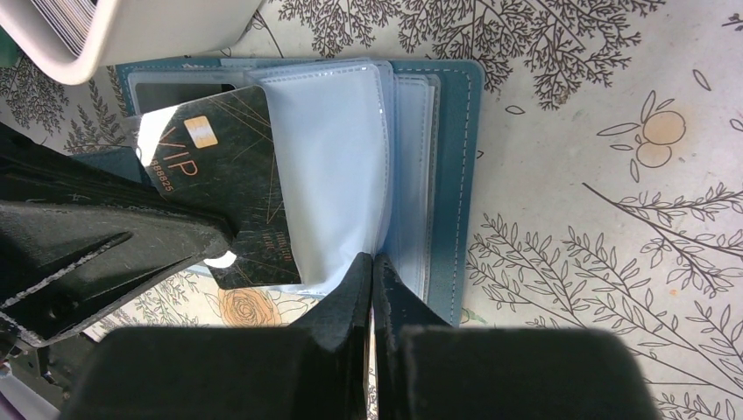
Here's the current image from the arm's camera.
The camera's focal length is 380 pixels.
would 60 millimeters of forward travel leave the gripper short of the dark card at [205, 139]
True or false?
False.
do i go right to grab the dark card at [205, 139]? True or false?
False.
